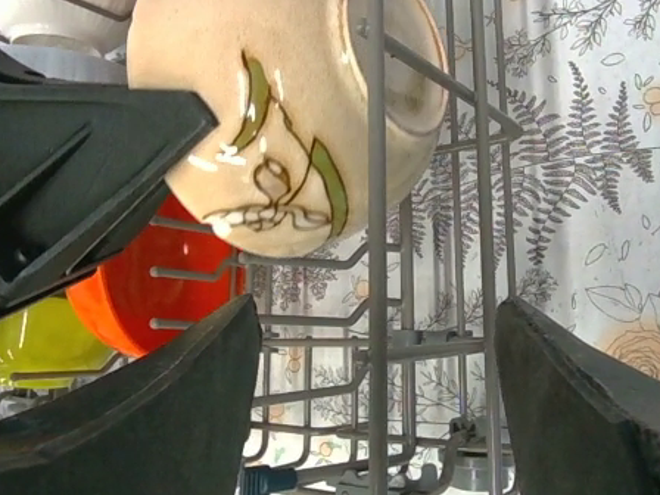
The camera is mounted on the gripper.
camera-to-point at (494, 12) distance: 328 mm
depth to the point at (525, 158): 310 mm
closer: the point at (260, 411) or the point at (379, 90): The point at (379, 90)
